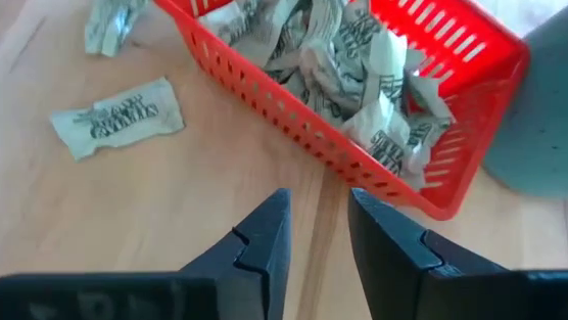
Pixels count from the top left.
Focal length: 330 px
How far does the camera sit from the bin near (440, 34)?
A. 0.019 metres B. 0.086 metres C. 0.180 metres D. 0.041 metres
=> C.
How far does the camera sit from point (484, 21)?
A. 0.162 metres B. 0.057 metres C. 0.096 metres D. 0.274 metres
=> A.
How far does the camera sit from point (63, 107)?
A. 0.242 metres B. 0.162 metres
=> B.
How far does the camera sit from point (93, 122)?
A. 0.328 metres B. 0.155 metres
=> B.
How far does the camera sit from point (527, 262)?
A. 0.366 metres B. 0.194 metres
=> B.
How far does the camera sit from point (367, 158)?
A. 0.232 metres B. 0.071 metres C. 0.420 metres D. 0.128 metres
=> D.
